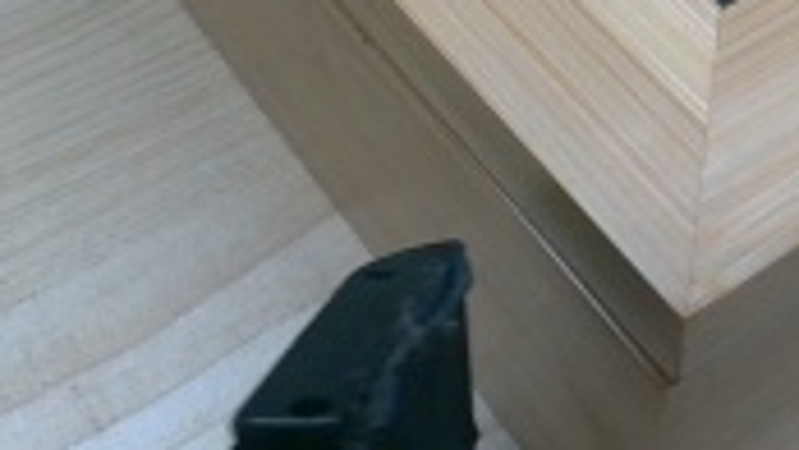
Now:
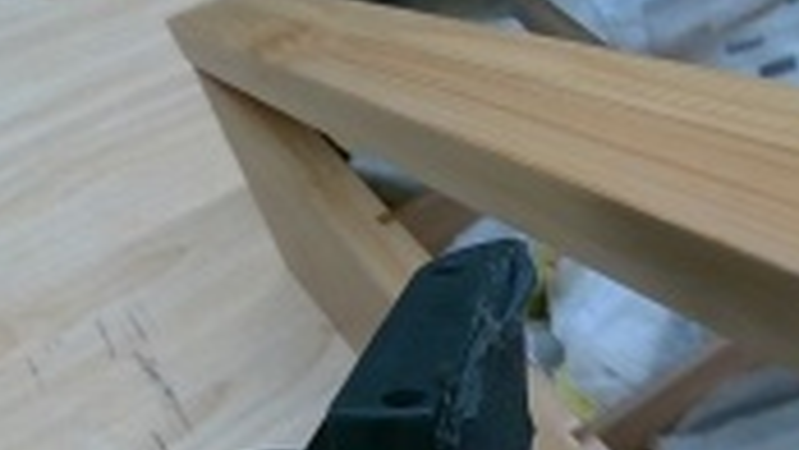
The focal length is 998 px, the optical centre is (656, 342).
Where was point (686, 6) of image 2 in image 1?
out of view
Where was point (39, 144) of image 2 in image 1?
out of view
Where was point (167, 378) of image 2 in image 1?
out of view
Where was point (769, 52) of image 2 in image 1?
out of view
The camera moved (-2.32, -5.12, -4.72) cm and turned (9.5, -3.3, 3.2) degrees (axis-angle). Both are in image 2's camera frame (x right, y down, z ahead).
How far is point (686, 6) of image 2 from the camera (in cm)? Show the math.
In image 1: out of view, so can't triangulate
Estimated depth ≈ 26.7 cm
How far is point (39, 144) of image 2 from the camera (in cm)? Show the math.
In image 1: out of view, so can't triangulate
Estimated depth ≈ 33.8 cm
